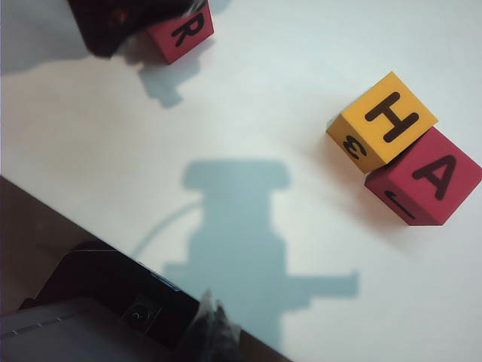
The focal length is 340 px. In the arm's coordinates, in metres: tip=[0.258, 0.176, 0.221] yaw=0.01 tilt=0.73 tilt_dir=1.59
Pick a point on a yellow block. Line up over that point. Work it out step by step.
Yellow block: pixel (384, 121)
Going straight down, the gripper lands at: (238, 266)
Error right in the picture: about 0.104 m
Error up in the picture: about 0.108 m
Picture right, in the arm's axes = (cos(yaw), sin(yaw)) = (cos(0.01), sin(0.01)) = (1.000, 0.010)
Picture up, in the arm's axes = (-sin(yaw), cos(yaw)) = (-0.010, 1.000)
Move = error right * picture right + error up * picture up = 0.104 * (1.000, 0.010) + 0.108 * (-0.010, 1.000) = (0.103, 0.109) m
Goal = tip + move = (0.258, 0.176) + (0.103, 0.109) = (0.361, 0.285) m
Length of the move = sqrt(0.103^2 + 0.109^2) = 0.150 m
Lined up before the move (within 0.02 m)? 0.150 >= 0.02, so no
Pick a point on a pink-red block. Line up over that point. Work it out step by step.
Pink-red block: pixel (425, 177)
Going straight down, the gripper lands at: (238, 266)
Error right in the picture: about 0.132 m
Error up in the picture: about 0.068 m
Picture right, in the arm's axes = (cos(yaw), sin(yaw)) = (cos(0.01), sin(0.01)) = (1.000, 0.010)
Picture up, in the arm's axes = (-sin(yaw), cos(yaw)) = (-0.010, 1.000)
Move = error right * picture right + error up * picture up = 0.132 * (1.000, 0.010) + 0.068 * (-0.010, 1.000) = (0.131, 0.069) m
Goal = tip + move = (0.258, 0.176) + (0.131, 0.069) = (0.389, 0.245) m
Length of the move = sqrt(0.131^2 + 0.069^2) = 0.148 m
Lined up before the move (within 0.02 m)? 0.148 >= 0.02, so no
